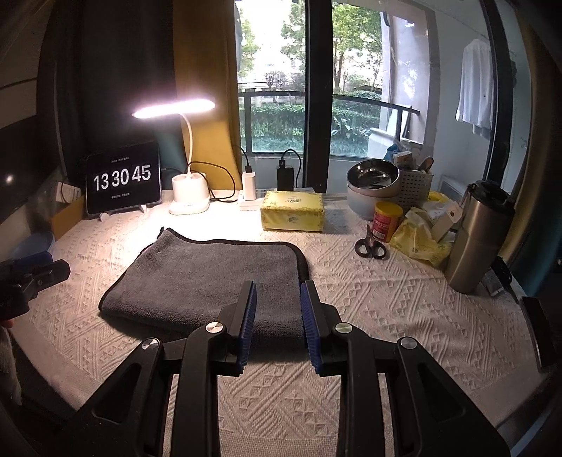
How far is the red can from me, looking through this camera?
Approximately 36.1 centimeters.
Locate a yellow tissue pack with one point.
(293, 210)
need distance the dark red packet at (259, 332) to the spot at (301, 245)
I can't see the dark red packet here.
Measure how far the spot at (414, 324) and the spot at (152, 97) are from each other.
Approximately 70.1 centimeters.
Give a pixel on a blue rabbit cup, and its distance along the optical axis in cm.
I can't tell, because I don't see any blue rabbit cup.
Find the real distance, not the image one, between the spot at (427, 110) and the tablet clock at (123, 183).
Approximately 239.7 centimeters.
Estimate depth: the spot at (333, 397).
Approximately 15.9 centimeters.
